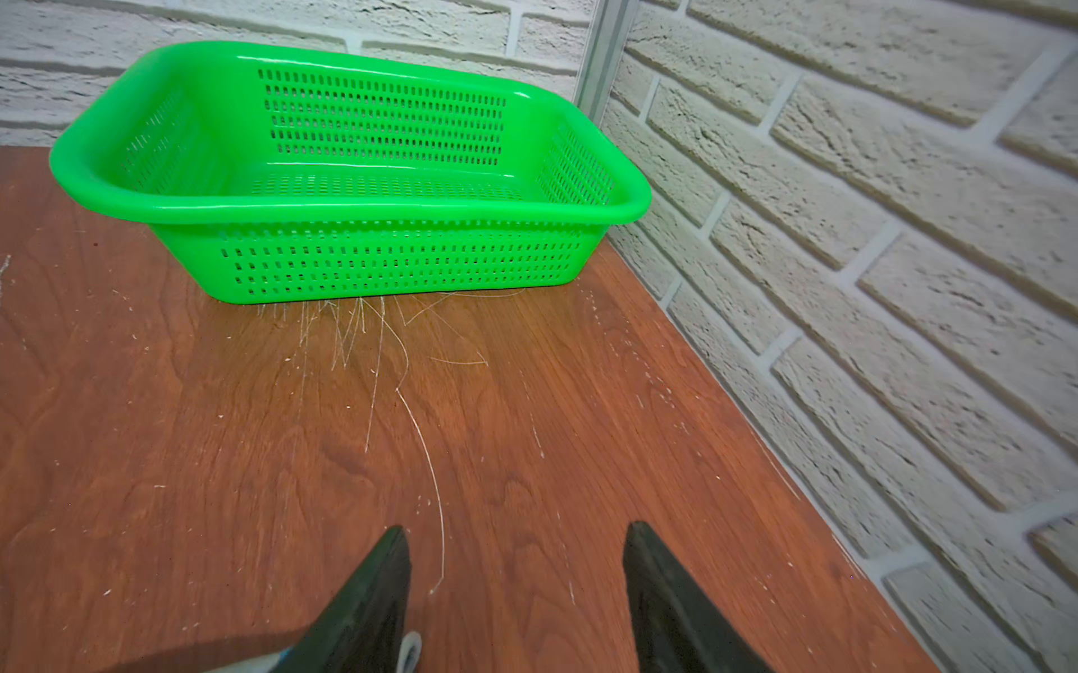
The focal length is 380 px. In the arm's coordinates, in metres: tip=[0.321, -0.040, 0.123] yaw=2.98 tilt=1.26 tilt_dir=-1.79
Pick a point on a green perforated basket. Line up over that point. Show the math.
Green perforated basket: at (320, 176)
Spot straight below the gripper: (472, 632)
Offset right in the picture ≈ -0.187 m
Offset up in the picture ≈ 0.354 m
Picture right, in the arm's axes = (cos(yaw), sin(yaw)) = (cos(2.98), sin(2.98)) = (-0.987, 0.161)
Picture up, in the arm's axes = (-sin(yaw), cos(yaw)) = (-0.161, -0.987)
Move = offset right × picture right + offset up × picture up = -0.187 × (-0.987, 0.161) + 0.354 × (-0.161, -0.987) = (0.128, -0.380) m
Goal = tip + move = (0.321, -0.040) + (0.128, -0.380) = (0.449, -0.420) m
Distance to move = √(0.128² + (-0.380)²) = 0.401 m
Lined up before the move (within 0.02 m)? 0.401 ≥ 0.02, so no
